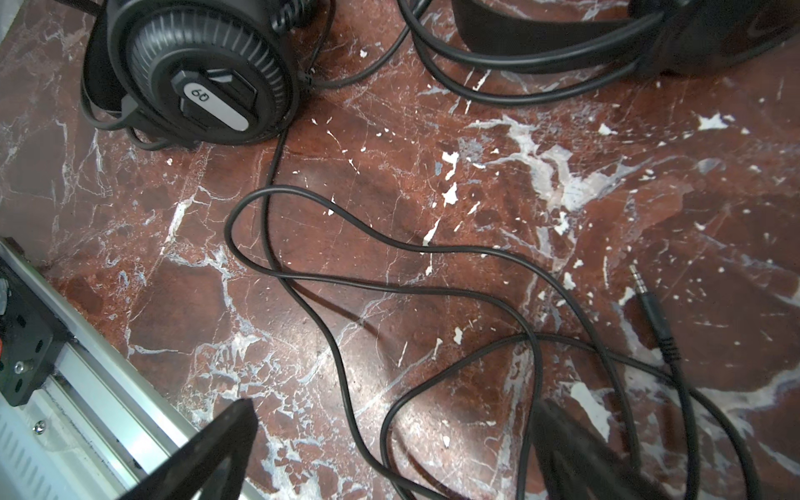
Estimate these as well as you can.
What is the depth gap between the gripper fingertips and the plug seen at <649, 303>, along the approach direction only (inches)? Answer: 2.0 in
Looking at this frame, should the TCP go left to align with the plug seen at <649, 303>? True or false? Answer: false
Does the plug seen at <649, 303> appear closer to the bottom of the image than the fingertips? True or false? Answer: false
